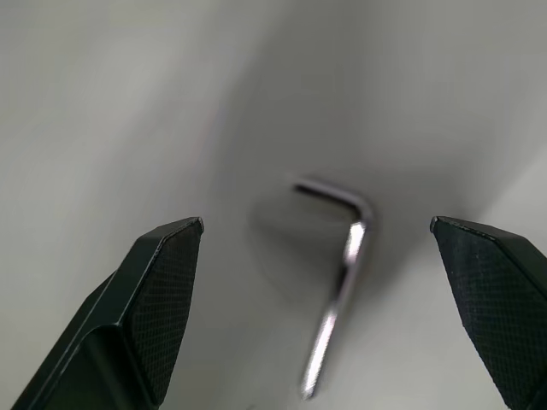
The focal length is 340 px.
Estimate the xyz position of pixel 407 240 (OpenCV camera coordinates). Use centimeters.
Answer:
(4.4, 1.1, 10.6)

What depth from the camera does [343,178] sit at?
11.0 centimetres

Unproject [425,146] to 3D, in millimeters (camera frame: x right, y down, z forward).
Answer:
(49, -19, 107)

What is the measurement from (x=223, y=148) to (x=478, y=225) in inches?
3.18

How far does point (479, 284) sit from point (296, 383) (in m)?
0.066

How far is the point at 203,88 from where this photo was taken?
119 mm

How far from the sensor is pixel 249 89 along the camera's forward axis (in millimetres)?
117

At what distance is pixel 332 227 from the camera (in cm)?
11.0

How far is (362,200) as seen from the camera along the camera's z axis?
10.9cm

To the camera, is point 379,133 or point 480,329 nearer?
point 480,329

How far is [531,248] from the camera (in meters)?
0.069

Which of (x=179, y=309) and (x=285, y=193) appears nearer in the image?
(x=179, y=309)

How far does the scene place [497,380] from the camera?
0.228ft

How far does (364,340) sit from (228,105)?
0.298 feet

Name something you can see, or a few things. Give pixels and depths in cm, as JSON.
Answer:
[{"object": "loose hex key", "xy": [338, 300], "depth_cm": 10.9}]

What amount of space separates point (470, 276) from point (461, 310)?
0.011 m

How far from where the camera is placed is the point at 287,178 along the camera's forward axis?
114 mm
